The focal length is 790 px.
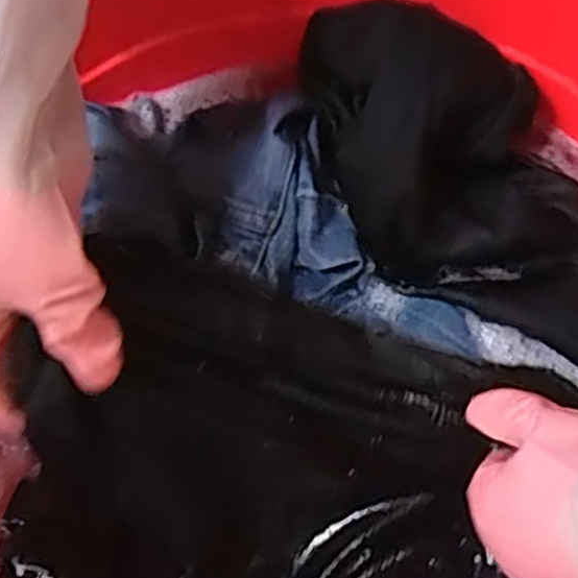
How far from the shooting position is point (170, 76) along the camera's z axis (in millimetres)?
491

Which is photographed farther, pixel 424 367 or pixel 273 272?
pixel 273 272

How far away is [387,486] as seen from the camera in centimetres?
41.2

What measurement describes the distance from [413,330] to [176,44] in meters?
0.22

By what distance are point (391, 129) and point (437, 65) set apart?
4.0 cm

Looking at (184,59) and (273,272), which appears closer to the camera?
(273,272)

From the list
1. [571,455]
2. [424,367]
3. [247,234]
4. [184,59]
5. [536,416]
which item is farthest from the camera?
[184,59]

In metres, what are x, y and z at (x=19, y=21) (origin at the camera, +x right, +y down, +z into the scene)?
(-0.098, -0.098, 0.299)

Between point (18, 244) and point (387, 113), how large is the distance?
0.620 ft

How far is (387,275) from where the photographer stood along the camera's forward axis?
0.44m

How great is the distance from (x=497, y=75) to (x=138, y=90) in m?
0.22

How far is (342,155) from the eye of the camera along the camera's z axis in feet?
1.36

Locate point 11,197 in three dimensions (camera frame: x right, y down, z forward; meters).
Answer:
(-0.104, -0.035, 0.310)

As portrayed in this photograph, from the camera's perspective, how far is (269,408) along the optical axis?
404 mm

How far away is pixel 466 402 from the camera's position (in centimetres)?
38.0

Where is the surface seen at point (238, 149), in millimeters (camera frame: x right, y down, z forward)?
(-27, -77, 444)

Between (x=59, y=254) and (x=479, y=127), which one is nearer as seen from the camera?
(x=59, y=254)

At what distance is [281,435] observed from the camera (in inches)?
16.07

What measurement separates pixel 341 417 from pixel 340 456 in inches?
0.88

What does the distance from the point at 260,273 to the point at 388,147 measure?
9.9cm

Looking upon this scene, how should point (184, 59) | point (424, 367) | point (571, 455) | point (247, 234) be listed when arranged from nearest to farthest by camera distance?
point (571, 455)
point (424, 367)
point (247, 234)
point (184, 59)

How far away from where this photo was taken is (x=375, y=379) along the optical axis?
393 mm

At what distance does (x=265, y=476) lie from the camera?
1.346ft
